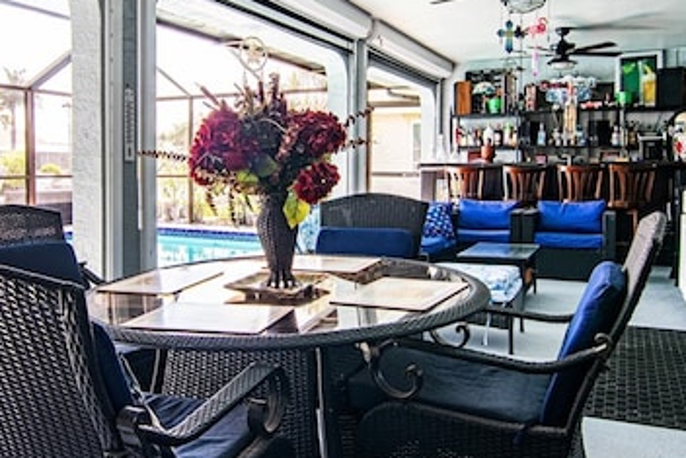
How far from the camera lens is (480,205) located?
7.44 metres

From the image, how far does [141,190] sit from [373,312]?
2.45 meters

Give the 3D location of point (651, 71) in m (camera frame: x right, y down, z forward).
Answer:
(4.20, -2.18, 9.60)

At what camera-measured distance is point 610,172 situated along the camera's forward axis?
27.8 feet

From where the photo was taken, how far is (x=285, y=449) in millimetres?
1826

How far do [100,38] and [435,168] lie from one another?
6711mm

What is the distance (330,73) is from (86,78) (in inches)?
159

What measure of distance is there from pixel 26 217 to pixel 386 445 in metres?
1.67

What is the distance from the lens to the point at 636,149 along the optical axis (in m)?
9.69

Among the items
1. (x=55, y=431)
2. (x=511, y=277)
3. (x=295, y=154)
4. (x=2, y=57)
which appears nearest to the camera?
(x=55, y=431)

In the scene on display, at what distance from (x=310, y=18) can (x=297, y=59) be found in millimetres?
3447

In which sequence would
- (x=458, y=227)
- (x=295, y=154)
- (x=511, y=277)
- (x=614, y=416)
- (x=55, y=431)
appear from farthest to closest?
(x=458, y=227) > (x=511, y=277) > (x=614, y=416) > (x=295, y=154) > (x=55, y=431)

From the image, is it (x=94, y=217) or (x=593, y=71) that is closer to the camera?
(x=94, y=217)

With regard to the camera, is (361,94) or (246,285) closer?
(246,285)

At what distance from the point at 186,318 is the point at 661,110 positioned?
30.7 ft

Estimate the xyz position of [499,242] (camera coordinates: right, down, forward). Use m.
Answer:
(1.57, 0.13, 7.10)

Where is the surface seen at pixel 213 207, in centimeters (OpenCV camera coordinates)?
(-44, -7, 229)

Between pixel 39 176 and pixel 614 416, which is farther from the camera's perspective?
pixel 39 176

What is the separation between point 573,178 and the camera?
340 inches

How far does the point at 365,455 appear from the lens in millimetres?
2112

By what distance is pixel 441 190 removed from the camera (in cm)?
1086

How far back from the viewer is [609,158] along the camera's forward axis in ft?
31.3

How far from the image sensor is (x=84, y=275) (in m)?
2.73
